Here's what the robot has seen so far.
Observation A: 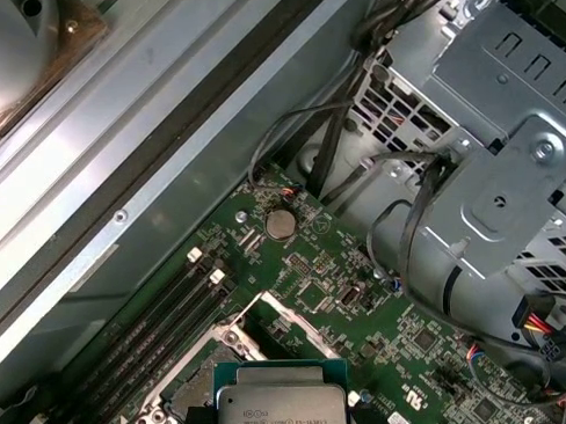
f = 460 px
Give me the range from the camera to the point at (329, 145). 334 millimetres
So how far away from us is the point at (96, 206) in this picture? 166 millimetres
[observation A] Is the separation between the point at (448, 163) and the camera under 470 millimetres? Yep
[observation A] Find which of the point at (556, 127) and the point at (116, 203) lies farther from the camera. The point at (556, 127)
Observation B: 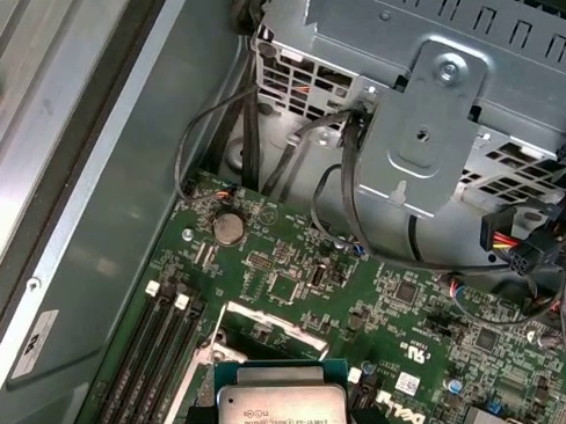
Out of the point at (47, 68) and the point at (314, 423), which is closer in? The point at (314, 423)
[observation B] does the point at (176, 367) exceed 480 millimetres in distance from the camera Nope
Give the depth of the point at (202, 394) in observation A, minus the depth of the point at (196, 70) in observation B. 53 millimetres
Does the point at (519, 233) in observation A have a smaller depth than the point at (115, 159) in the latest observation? Nope
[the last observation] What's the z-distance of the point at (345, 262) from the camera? 305 millimetres
